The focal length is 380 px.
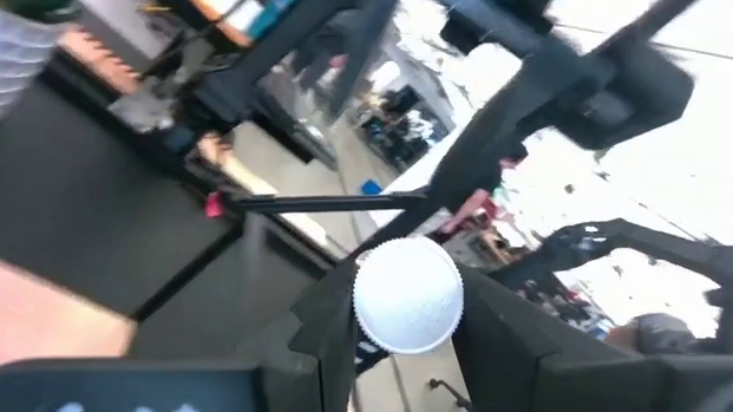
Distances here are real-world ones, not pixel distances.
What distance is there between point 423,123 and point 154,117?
3173mm

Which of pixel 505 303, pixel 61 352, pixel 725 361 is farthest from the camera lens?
pixel 61 352

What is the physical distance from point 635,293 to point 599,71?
338.3 centimetres

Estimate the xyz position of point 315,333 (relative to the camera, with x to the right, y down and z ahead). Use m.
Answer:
(-0.009, 0.022, 0.065)

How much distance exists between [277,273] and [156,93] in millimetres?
329

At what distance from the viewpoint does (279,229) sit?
28.32 inches

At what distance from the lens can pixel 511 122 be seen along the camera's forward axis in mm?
164

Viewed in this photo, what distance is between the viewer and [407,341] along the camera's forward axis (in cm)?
8.9

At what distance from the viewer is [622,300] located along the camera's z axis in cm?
286.9

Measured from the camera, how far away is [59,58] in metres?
0.493

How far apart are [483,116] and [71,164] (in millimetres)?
438

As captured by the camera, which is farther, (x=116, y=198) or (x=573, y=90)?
(x=116, y=198)

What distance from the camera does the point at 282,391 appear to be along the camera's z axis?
41mm

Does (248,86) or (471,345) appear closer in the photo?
(471,345)

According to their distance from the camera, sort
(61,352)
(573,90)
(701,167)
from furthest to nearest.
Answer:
(701,167), (61,352), (573,90)

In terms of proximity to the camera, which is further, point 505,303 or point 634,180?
point 634,180

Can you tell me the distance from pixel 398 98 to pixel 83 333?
11.439 feet

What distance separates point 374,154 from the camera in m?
3.801

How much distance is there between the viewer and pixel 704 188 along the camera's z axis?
298.7 centimetres

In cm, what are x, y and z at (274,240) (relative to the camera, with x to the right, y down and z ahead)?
(-16.3, 6.1, 67.6)

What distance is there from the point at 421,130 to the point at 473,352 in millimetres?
3589

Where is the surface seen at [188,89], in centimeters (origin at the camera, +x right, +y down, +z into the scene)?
(-24.4, -16.0, 52.3)

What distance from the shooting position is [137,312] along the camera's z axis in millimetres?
349
